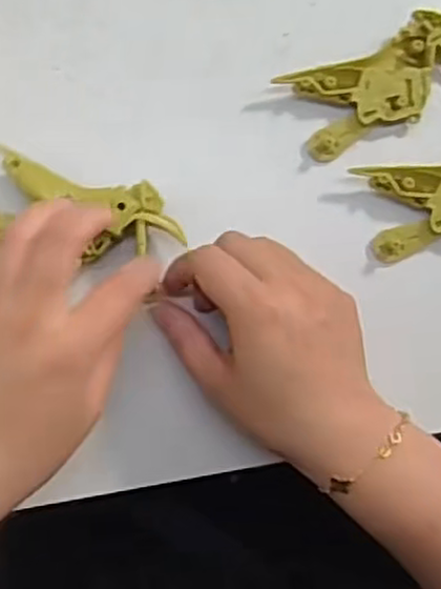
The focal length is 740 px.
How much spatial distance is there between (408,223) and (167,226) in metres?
0.123

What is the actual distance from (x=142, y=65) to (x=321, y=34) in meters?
0.096

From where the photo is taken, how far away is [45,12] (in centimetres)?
38.2

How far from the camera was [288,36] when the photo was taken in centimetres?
39.1

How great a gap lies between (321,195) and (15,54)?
17.9 cm

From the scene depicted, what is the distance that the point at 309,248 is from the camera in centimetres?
38.4

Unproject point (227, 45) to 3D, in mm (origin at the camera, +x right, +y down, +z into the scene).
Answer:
(3, -133, 391)

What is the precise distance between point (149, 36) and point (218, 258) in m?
0.138

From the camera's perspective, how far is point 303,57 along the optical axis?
1.280 ft

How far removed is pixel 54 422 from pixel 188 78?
197 millimetres

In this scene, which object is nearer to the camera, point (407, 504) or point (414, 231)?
point (407, 504)

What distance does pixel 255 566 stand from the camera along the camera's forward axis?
41.3cm

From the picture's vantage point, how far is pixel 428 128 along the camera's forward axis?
393 millimetres

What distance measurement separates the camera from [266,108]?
390 mm

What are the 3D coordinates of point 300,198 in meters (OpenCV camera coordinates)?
(0.040, -0.050, 0.387)

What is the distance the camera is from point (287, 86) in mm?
388

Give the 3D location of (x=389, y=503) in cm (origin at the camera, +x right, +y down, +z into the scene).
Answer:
(6.9, 8.7, 33.2)

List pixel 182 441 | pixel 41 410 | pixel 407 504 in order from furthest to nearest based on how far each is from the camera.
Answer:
1. pixel 182 441
2. pixel 407 504
3. pixel 41 410

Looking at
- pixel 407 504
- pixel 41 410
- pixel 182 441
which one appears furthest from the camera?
pixel 182 441

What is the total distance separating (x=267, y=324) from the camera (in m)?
0.322

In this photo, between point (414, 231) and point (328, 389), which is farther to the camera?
point (414, 231)

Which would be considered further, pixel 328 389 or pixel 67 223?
pixel 328 389

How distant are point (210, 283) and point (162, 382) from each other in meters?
0.072
